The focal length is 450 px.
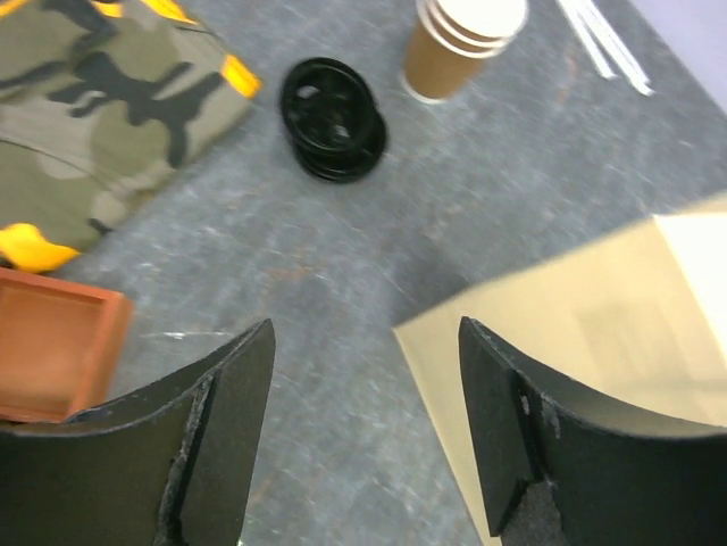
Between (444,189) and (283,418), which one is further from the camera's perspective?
(444,189)

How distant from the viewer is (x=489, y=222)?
0.464 m

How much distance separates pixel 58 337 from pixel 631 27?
762mm

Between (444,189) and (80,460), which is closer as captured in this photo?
(80,460)

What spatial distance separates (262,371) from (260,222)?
0.279 meters

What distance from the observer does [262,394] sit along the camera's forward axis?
135 mm

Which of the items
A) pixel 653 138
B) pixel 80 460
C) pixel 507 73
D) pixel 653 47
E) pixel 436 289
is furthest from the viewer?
pixel 653 47

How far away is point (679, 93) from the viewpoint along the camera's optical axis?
0.604 m

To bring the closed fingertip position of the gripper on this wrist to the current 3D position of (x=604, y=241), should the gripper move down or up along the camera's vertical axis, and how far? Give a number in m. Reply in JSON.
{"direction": "up", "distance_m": 0.032}

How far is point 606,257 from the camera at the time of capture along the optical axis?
0.177 meters

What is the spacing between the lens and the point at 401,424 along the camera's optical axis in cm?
38.6

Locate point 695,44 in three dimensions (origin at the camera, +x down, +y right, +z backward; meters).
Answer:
(-0.326, 0.463, -0.627)

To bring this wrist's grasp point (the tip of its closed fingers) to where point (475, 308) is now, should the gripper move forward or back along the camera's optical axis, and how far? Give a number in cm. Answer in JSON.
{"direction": "forward", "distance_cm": 11.9}

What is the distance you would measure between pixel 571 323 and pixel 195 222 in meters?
0.306

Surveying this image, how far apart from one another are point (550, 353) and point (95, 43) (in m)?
0.396

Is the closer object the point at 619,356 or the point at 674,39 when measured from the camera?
the point at 619,356

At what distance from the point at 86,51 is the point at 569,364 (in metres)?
0.405

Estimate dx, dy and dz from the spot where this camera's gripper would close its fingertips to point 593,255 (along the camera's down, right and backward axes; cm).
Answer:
(-2.6, 9.3, -3.2)

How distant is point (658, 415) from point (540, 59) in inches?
22.63

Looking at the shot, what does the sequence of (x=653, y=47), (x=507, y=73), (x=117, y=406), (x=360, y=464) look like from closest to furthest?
(x=117, y=406) → (x=360, y=464) → (x=507, y=73) → (x=653, y=47)

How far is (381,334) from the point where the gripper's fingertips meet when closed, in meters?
0.254

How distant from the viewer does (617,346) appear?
0.597ft

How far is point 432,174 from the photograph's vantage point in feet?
1.503

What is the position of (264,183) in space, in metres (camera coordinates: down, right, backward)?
(-0.082, -0.096, -0.405)

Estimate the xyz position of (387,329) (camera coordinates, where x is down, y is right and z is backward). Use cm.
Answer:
(4.9, 1.6, -40.4)

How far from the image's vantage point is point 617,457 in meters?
0.054

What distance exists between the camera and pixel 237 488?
0.110m
